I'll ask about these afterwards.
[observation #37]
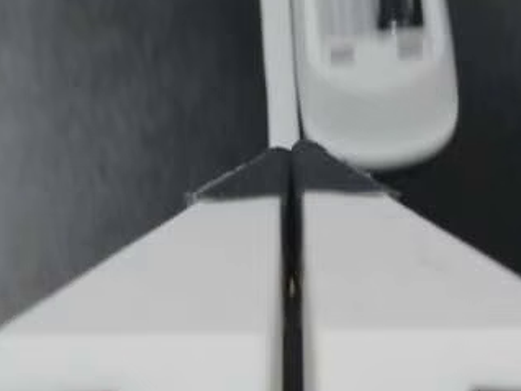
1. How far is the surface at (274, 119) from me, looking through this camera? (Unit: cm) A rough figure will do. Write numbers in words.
Thirty-three centimetres.
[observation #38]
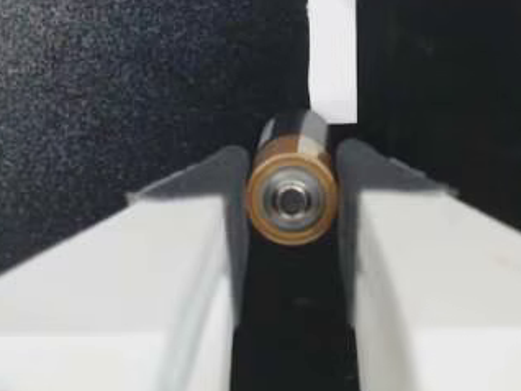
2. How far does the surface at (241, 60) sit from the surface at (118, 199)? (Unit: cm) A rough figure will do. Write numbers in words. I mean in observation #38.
Four centimetres.
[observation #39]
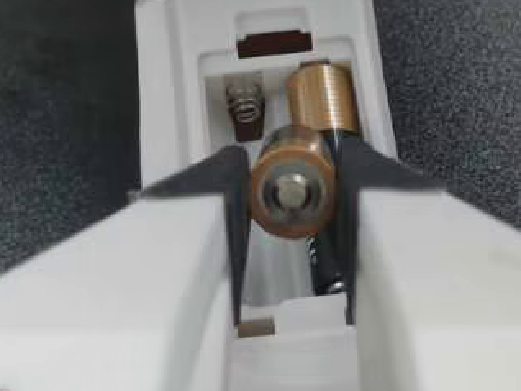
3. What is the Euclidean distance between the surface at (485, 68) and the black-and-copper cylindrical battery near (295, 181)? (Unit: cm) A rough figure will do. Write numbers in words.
Thirteen centimetres.
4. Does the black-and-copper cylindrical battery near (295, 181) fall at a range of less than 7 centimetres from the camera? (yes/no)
No.
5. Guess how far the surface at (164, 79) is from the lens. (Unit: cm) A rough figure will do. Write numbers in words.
Twenty-four centimetres.
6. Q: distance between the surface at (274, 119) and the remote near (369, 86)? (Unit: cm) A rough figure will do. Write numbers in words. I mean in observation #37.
Four centimetres.
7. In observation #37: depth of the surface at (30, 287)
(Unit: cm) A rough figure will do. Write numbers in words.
Thirty-two centimetres.
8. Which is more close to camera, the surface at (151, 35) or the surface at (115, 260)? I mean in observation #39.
The surface at (115, 260).
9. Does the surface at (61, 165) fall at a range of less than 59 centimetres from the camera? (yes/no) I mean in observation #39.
Yes.
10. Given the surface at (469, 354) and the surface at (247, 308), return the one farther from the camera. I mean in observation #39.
The surface at (247, 308).
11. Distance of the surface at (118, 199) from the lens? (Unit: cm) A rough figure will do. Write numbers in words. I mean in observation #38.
Twenty centimetres.
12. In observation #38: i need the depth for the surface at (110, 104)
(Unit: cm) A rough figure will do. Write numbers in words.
Twenty centimetres.
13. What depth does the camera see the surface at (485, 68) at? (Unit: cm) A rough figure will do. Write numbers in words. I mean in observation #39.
Twenty-four centimetres.
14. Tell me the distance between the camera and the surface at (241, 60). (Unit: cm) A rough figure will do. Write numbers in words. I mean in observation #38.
Twenty centimetres.
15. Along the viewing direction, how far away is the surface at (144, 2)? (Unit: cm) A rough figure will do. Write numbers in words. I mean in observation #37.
Thirty-four centimetres.
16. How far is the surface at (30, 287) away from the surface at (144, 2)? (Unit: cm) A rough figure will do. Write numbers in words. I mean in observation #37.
Ten centimetres.
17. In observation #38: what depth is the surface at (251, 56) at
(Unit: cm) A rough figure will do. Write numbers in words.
Twenty centimetres.
